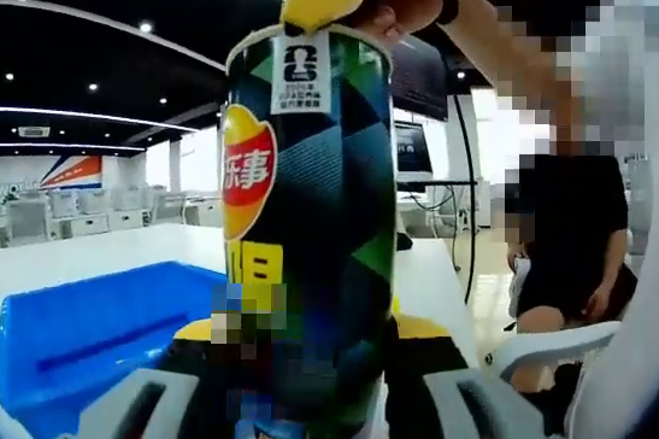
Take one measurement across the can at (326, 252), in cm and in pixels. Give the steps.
Actual span ≈ 5.4 cm
Endpoints: (225, 252), (394, 252)
Span in pixels = 394 - 225 = 169 px
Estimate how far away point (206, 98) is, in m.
4.421
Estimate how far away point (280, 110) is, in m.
0.069
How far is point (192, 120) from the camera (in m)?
5.299
